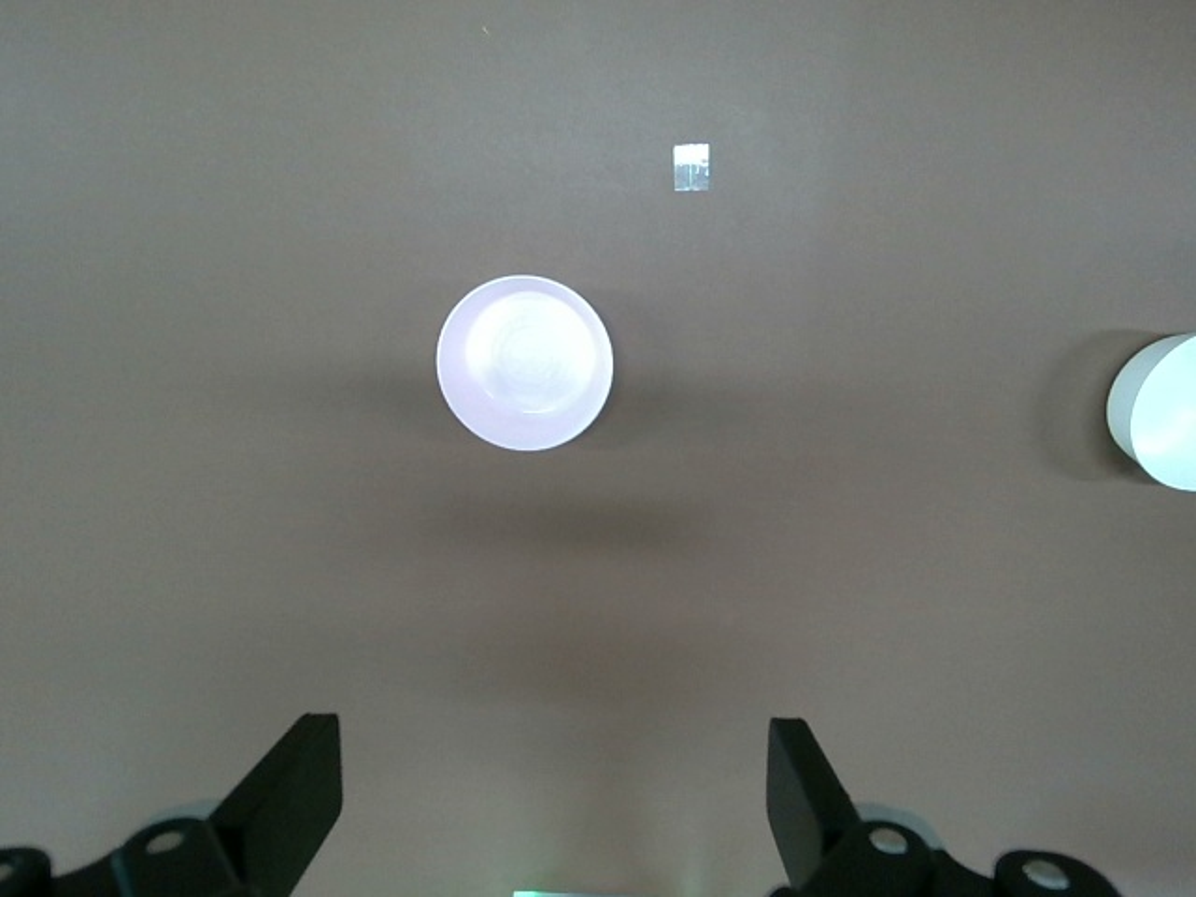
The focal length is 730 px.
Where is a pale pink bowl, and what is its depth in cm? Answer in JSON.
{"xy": [524, 361], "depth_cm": 53.6}
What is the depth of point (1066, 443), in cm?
56.1
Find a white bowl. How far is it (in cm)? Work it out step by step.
Location: (1159, 412)
Edges: (1150, 344), (1150, 477)
Size in pixels = 477 - 344 = 133 px
Actual size ≈ 9.7 cm
Distance = focal length · actual size / size in pixels = 730 · 9.7 / 133 = 53.2 cm
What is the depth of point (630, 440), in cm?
55.7
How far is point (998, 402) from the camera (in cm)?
55.0
